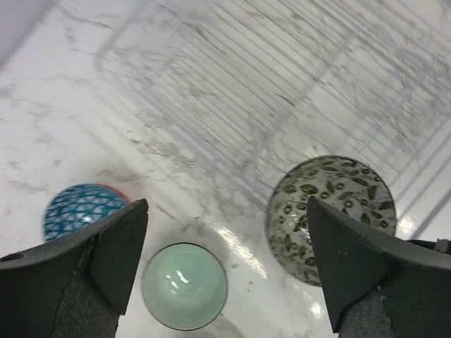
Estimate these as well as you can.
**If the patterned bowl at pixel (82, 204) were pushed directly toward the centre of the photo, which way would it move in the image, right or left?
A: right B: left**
A: right

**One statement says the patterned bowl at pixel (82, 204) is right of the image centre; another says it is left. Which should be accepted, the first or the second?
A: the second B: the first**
A: the second

